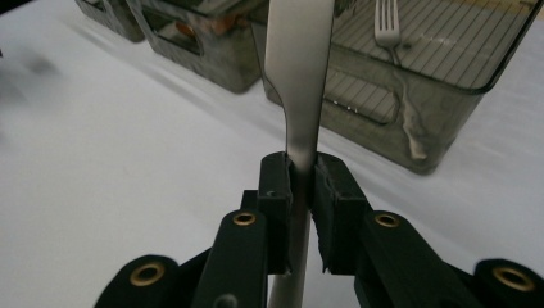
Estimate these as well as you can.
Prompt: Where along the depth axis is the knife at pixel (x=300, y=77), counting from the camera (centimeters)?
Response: 8.5 centimeters.

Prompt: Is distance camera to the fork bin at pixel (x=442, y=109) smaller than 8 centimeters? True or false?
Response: False.

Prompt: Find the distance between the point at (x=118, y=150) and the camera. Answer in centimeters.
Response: Around 24.1 centimeters.

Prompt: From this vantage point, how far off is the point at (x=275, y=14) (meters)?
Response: Its depth is about 0.080 meters.

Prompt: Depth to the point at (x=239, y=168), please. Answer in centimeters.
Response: Maybe 21.1 centimeters.

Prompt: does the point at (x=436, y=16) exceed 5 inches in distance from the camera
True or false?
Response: True.

